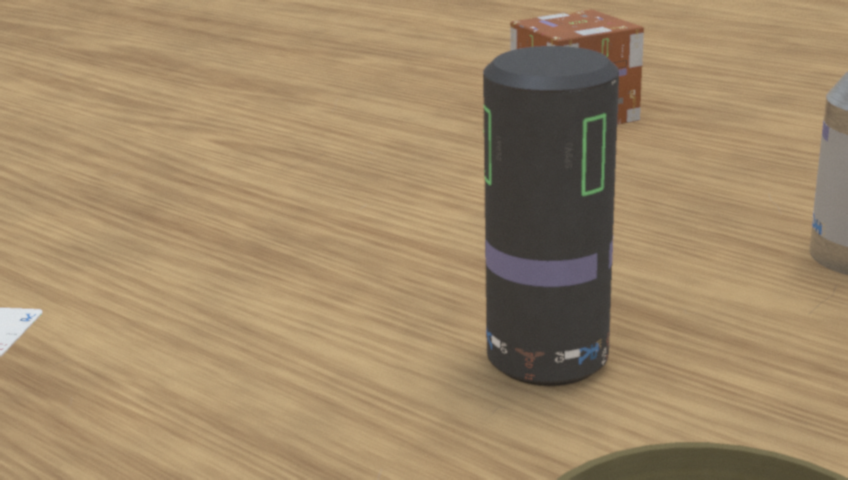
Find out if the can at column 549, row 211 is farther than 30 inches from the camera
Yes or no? no
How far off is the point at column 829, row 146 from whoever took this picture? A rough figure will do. 22 inches
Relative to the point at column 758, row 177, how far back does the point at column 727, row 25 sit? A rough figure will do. 14 inches
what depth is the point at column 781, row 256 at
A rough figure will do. 24 inches
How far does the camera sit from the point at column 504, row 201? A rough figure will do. 18 inches
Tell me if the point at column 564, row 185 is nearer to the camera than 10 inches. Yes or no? no
